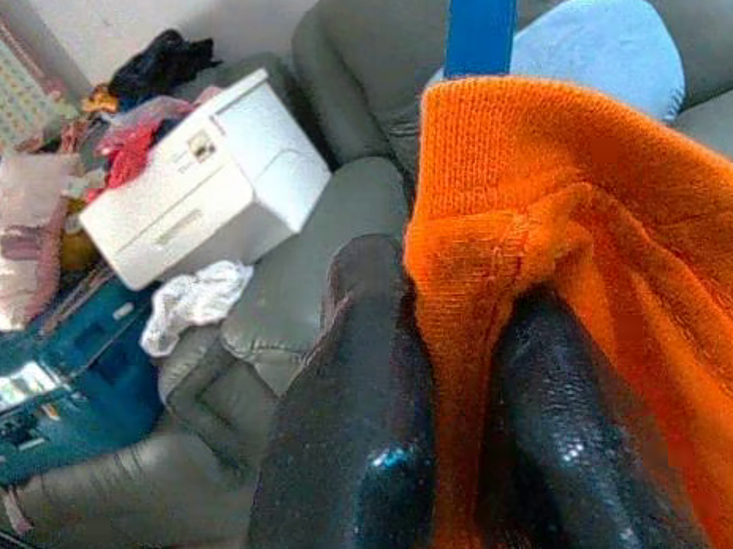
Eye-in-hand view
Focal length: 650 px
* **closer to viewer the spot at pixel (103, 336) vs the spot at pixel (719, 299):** spot at pixel (719, 299)
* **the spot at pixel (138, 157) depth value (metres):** 1.15
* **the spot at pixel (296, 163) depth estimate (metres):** 1.32
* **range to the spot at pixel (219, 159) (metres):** 1.12
